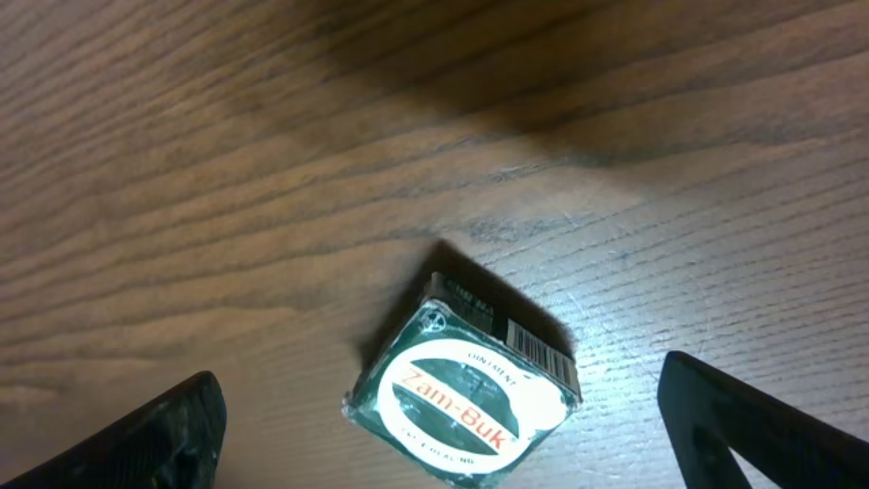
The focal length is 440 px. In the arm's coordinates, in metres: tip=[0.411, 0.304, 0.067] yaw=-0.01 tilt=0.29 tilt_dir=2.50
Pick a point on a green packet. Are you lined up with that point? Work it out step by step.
Green packet: pixel (466, 393)
Spot straight below the gripper: (469, 308)
Gap right in the picture ≈ 0.001 m
Gap up in the picture ≈ -0.029 m
Picture right, in the arm's axes = (cos(yaw), sin(yaw)) = (cos(-0.01), sin(-0.01)) = (1.000, -0.010)
Picture up, in the arm's axes = (-sin(yaw), cos(yaw)) = (0.010, 1.000)
Move = gap right * picture right + gap up * picture up = 0.001 * (1.000, -0.010) + (-0.029) * (0.010, 1.000) = (0.001, -0.029) m
New position = tip + move = (0.411, 0.304) + (0.001, -0.029) = (0.412, 0.275) m
Distance to move = sqrt(0.001^2 + (-0.029)^2) = 0.029 m
Lined up (within 0.02 m)? 0.029 >= 0.02, so no
